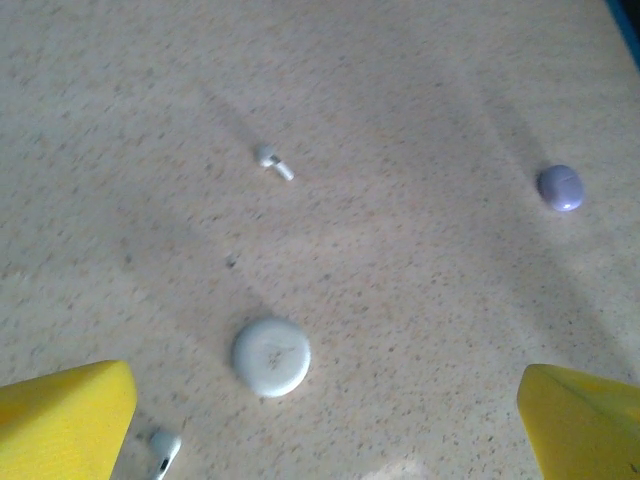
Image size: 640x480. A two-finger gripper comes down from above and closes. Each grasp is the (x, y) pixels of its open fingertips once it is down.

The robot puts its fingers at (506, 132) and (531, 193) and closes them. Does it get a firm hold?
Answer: No

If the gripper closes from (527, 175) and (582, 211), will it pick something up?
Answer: Yes

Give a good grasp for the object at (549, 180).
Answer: [[540, 160], [571, 220]]

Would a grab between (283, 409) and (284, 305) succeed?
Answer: Yes

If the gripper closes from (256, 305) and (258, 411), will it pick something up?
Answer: Yes

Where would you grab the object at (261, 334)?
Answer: [[269, 413], [271, 302]]

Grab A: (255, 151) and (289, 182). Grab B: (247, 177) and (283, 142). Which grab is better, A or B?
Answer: B

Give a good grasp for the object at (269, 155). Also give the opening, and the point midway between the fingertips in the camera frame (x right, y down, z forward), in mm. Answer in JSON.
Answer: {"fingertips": [[256, 178], [288, 155]], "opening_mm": 35, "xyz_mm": [-36, -56, 299]}

